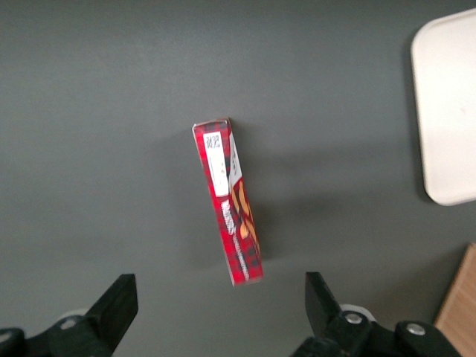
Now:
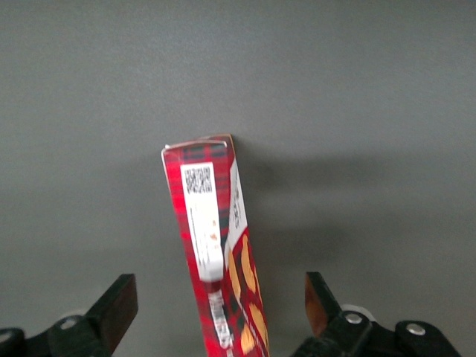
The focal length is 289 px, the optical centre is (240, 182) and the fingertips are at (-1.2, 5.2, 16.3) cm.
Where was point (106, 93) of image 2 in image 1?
[147, 95]
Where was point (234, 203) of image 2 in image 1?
[233, 159]
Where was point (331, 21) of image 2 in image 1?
[286, 41]
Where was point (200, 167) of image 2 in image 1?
[213, 135]
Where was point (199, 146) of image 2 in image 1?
[212, 123]
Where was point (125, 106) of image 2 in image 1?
[159, 103]
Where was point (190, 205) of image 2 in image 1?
[209, 155]
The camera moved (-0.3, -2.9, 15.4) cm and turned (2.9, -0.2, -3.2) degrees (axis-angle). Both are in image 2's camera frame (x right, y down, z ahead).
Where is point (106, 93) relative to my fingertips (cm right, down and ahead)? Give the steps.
Same point in image 1: (147, 95)
Lens distortion: small
Corrected for the turn = (147, 95) rotated by (-2.9, 0.2, 3.2) degrees = (154, 106)
Parallax in x = 154 - 106 = 48 px
Pixels from centre = 154 - 240 = -86 px
Depth = (focal length * move right - pixels from centre * move ahead) / parallax = (289 * (-0.3) - (-86) * 15.4) / 48 = (-86.7 - (-1324.4)) / 48 = 1237.7 / 48 = 25.8 cm
Right of the camera = (x - centre x) * depth / focal length = (106 - 240) * 25.8 / 289 = -12.0 cm
Down from the camera = (y - centre y) * depth / focal length = (93 - 182) * 25.8 / 289 = -7.9 cm
From the fingertips = (right, down, depth) - fingertips = (-12.0, -7.9, 25.8) - (-1.2, 5.2, 16.3) = (-10.8, -13.1, 9.5) cm
Between the fingers? no
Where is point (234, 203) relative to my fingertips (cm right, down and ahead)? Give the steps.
Same point in image 1: (233, 159)
Lens distortion: small
Corrected for the turn = (233, 159) rotated by (-2.9, 0.2, 3.2) degrees = (235, 173)
Parallax in y = 173 - 203 = -30 px
Pixels from centre = 173 - 182 = -9 px
Depth = (focal length * move down - pixels from centre * move ahead) / parallax = (289 * (-2.9) - (-9) * 15.4) / (-30) = (-838.1 - (-138.6)) / (-30) = -699.5 / (-30) = 23.3 cm
Right of the camera = (x - centre x) * depth / focal length = (234 - 240) * 23.3 / 289 = -0.5 cm
Down from the camera = (y - centre y) * depth / focal length = (203 - 182) * 23.3 / 289 = 1.7 cm
From the fingertips = (right, down, depth) - fingertips = (-0.5, 1.7, 23.3) - (-1.2, 5.2, 16.3) = (0.7, -3.5, 7.0) cm
Between the fingers? no
